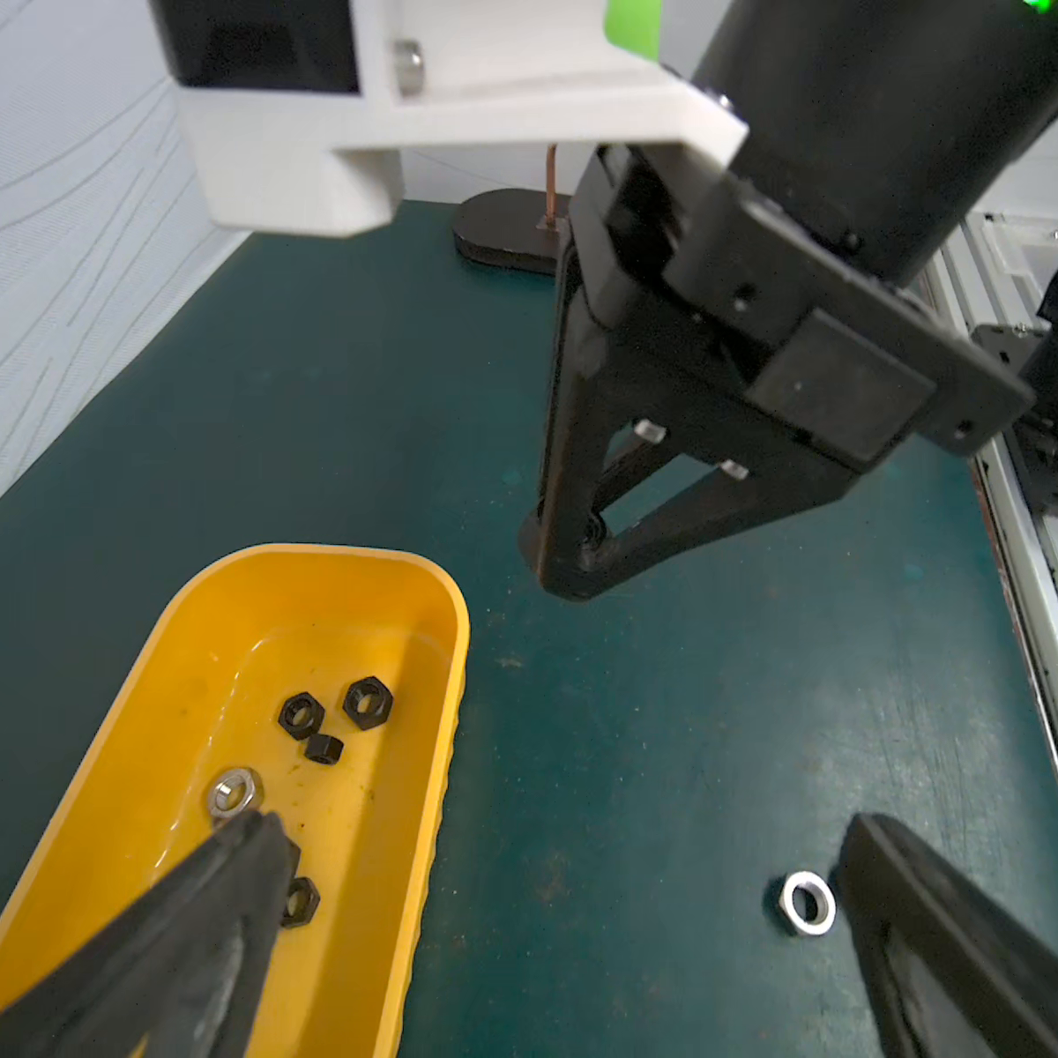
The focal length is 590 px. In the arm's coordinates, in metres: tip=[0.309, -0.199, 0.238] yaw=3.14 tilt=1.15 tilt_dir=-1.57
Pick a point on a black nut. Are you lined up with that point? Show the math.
Black nut: at (370, 699)
Where the gripper would land if it went straight down: (574, 965)
Gap right in the image ≈ -0.116 m
Gap up in the image ≈ 0.118 m
Image right, in the arm's axes = (cos(yaw), sin(yaw)) = (cos(3.14), sin(3.14)) = (-1.000, 0.002)
Image up, in the arm's axes = (-sin(yaw), cos(yaw)) = (-0.002, -1.000)
Move = gap right · image right + gap up · image up = -0.116 · (-1.000, 0.002) + 0.118 · (-0.002, -1.000) = (0.116, -0.118) m
Goal = tip + move = (0.309, -0.199) + (0.116, -0.118) = (0.425, -0.317) m
Distance to move = √(0.116² + (-0.118)²) = 0.165 m
Lined up (within 0.02 m)? 0.165 ≥ 0.02, so no
